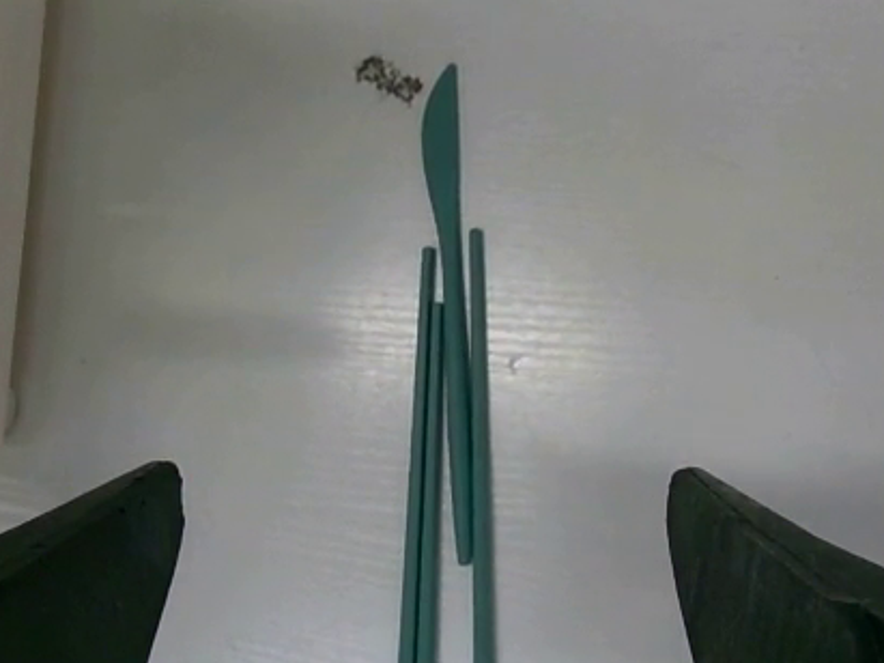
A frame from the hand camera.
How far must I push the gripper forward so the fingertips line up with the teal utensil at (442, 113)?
206 mm

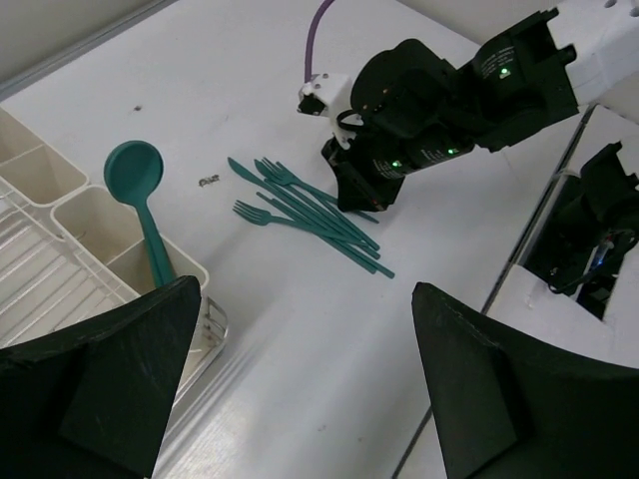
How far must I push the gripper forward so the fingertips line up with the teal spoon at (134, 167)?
130 mm

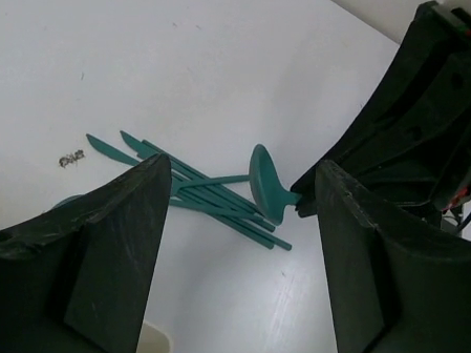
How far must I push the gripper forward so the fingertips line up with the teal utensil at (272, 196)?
24 mm

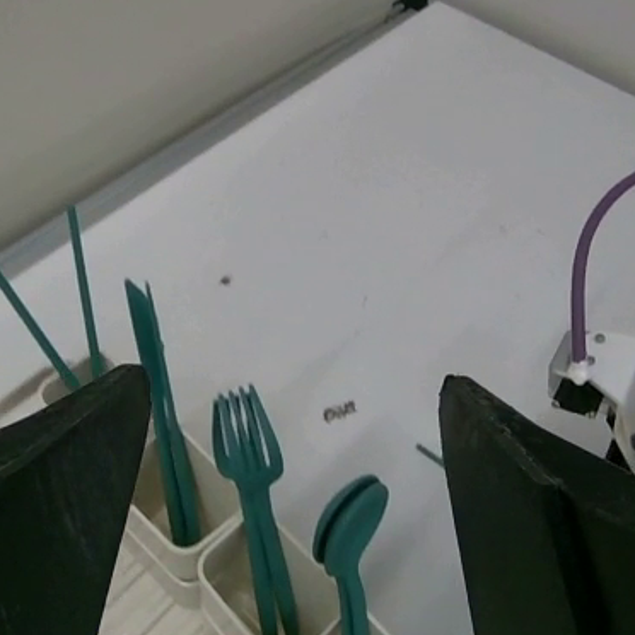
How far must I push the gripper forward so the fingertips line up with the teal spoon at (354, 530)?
23 mm

